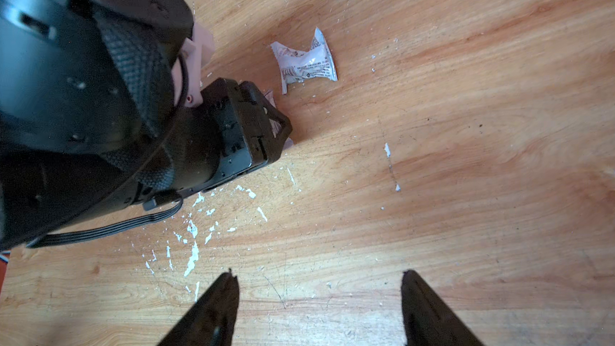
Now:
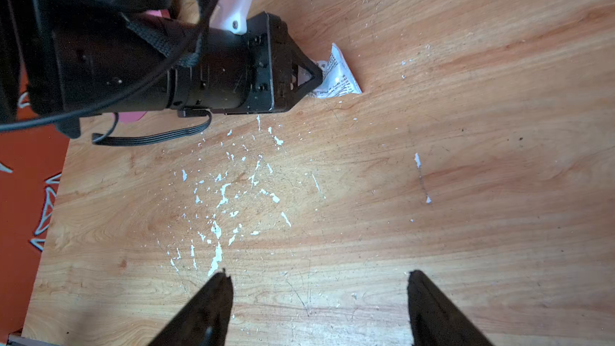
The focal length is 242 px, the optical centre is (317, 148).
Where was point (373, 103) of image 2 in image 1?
[345, 96]
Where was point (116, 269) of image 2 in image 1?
[88, 276]
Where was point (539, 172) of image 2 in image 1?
[497, 156]
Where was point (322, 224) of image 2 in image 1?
[297, 217]
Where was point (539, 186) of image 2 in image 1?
[497, 169]
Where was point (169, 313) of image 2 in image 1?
[146, 317]
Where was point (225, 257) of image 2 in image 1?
[202, 255]
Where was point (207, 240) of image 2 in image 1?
[183, 240]
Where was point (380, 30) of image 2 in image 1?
[351, 25]
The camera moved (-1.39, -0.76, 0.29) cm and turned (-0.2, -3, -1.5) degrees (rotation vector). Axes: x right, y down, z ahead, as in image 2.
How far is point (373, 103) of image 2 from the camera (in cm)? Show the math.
Same point in image 1: (345, 96)
Lens distortion: small
With the camera's turn undone = (345, 96) rotated by (0.2, 3, 1.5) degrees = (359, 96)
Shift in x = 359 - 373 = -14 px
Pixels from centre = 359 - 317 = 42 px
Depth = (focal length * move right - pixels from centre * move ahead) / shift = (242 * (-1.39) - 42 * 0.29) / (-14) = (-336.38 - 12.18) / (-14) = -348.56 / (-14) = 24.9 cm
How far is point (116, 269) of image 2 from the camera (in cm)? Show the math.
Same point in image 1: (88, 276)
Lens distortion: small, but non-square pixels can throw off triangulation
Depth by eye ~ 38.5 cm
